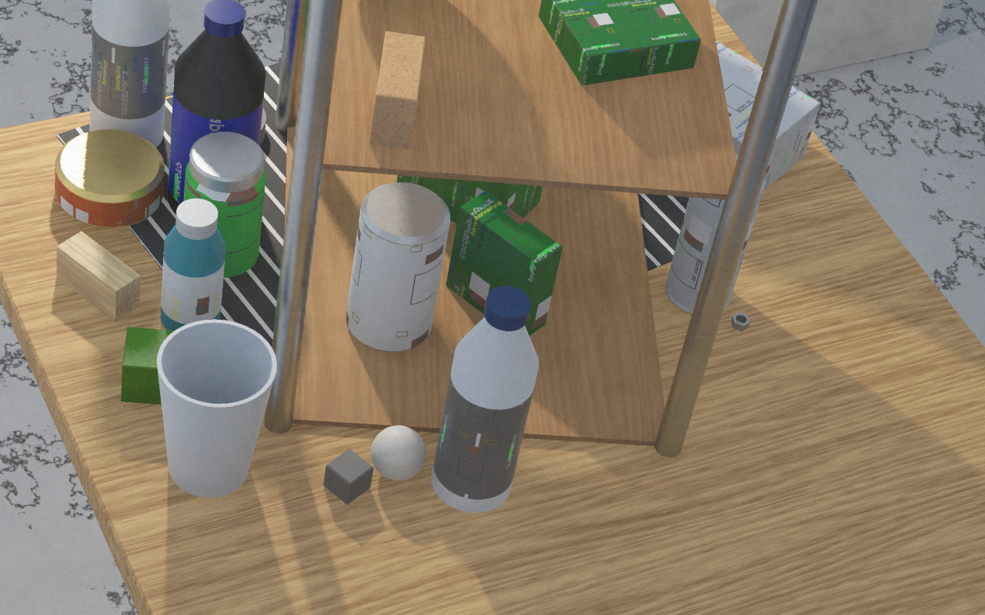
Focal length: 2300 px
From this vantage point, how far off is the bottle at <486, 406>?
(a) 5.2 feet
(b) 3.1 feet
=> (a) 5.2 feet
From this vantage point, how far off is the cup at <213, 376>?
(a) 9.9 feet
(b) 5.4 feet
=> (b) 5.4 feet
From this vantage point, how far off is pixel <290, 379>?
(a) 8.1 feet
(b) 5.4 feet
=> (b) 5.4 feet
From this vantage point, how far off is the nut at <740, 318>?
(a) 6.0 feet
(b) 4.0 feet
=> (a) 6.0 feet
